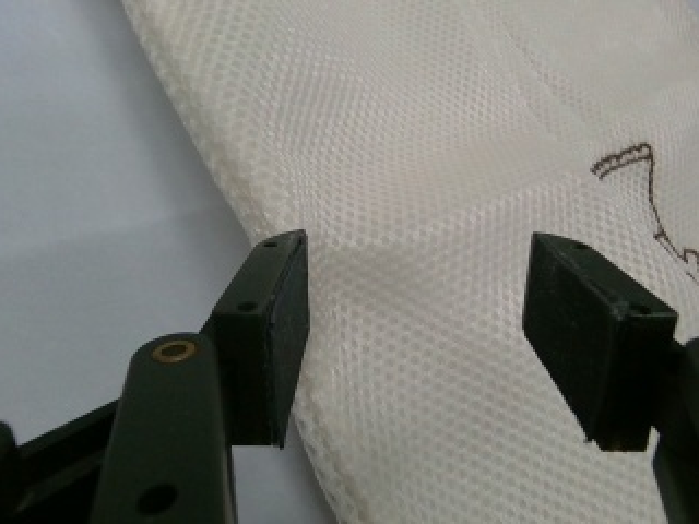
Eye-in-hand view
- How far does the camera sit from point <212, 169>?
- 5.7in
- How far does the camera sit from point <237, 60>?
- 6.3in
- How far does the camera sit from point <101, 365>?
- 5.0in
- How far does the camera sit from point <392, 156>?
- 6.9in
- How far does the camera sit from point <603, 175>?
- 8.5in
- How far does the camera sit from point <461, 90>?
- 8.1in
